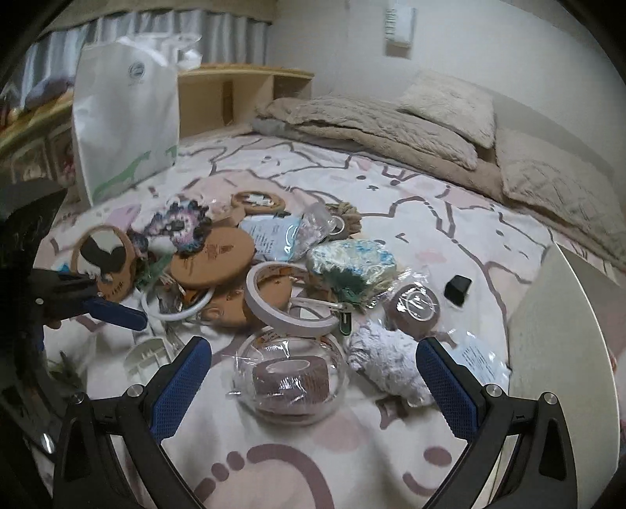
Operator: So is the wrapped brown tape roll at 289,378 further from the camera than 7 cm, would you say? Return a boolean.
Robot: true
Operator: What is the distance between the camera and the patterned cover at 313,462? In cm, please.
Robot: approximately 12.1 cm
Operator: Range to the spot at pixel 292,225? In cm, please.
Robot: approximately 27.6 cm
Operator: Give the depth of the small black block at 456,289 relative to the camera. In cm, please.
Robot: approximately 23.6 cm
